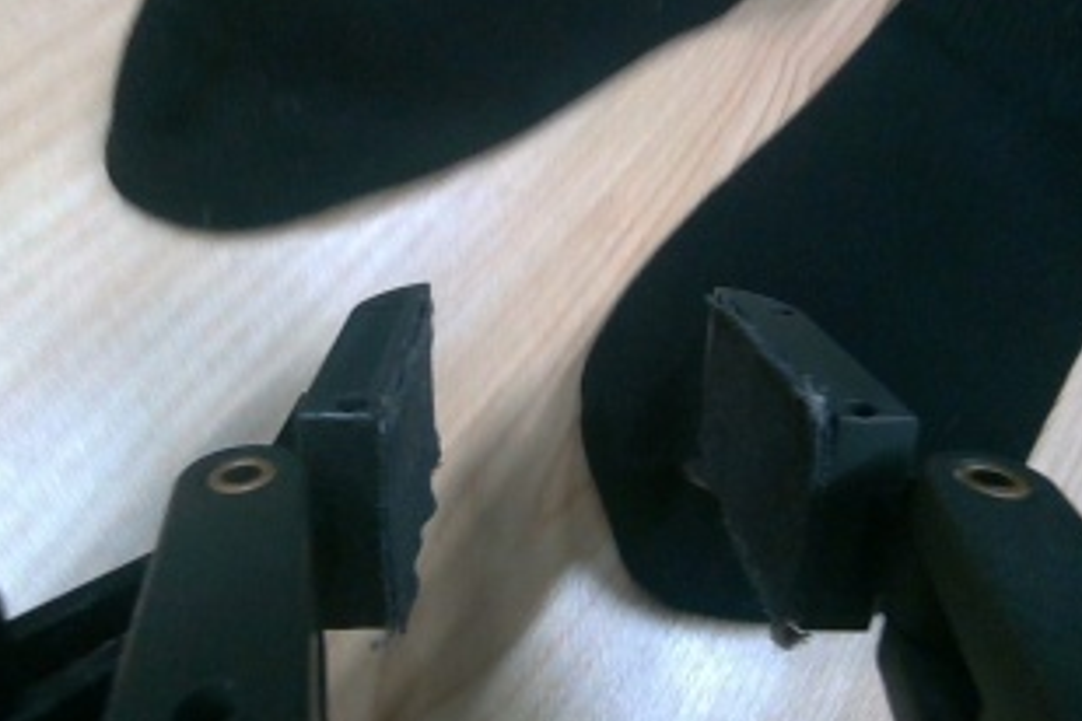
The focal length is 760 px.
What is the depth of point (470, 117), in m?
0.158
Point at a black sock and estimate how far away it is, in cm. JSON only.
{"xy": [968, 194], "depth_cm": 17.6}
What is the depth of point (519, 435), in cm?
13.1
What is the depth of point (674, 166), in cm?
16.5
